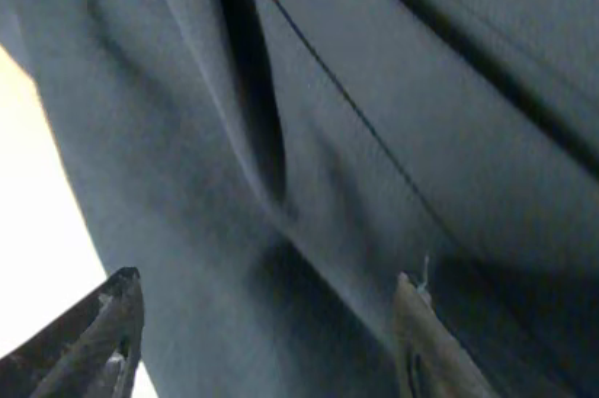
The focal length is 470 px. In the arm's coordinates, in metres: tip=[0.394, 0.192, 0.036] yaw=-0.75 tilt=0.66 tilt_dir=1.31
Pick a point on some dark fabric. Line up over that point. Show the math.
Dark fabric: at (378, 71)
Spot straight below the gripper: (308, 284)
Error right in the image ≈ 0.020 m
Error up in the image ≈ 0.055 m
Image right, in the arm's axes = (cos(yaw), sin(yaw)) = (cos(-0.75), sin(-0.75)) = (0.732, -0.682)
Image up, in the arm's axes = (-sin(yaw), cos(yaw)) = (0.682, 0.732)
Move = error right × image right + error up × image up = 0.020 × (0.732, -0.682) + 0.055 × (0.682, 0.732) = (0.052, 0.027) m
Target = tip + move = (0.394, 0.192) + (0.052, 0.027) = (0.446, 0.219) m
Distance to move = √(0.052² + 0.027²) = 0.059 m
Lined up already (within 0.02 m)? 0.059 ≥ 0.02, so no
